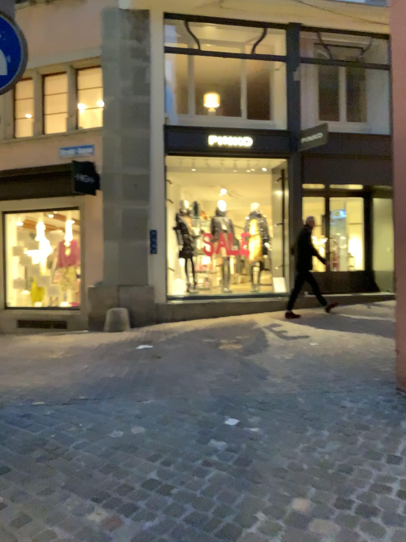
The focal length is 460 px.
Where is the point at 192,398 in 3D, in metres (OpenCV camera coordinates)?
(-0.07, 1.01, 3.46)

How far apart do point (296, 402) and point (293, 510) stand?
1357mm

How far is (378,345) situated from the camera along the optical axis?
4461 mm

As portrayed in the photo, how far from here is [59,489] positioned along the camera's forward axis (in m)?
2.26

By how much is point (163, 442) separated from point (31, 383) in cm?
199

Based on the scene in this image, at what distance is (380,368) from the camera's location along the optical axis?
383 centimetres

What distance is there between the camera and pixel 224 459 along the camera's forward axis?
2.42 meters

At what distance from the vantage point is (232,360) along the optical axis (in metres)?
4.62

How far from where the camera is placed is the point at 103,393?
3.70m

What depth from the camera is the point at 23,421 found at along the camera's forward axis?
316 cm

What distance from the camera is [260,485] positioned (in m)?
2.16

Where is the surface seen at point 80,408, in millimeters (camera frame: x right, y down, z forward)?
(-897, 1056, 3361)

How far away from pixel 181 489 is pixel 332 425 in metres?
1.11

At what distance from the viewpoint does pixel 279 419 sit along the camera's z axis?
2.96 m

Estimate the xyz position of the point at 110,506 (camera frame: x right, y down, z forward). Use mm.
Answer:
(-423, 1105, 2096)
